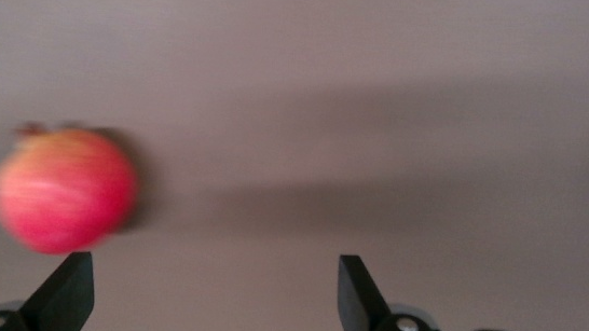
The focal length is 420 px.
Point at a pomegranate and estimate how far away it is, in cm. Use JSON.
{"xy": [63, 192], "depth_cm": 23.3}
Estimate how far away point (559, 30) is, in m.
0.276
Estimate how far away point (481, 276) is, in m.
0.300
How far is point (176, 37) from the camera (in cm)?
28.9
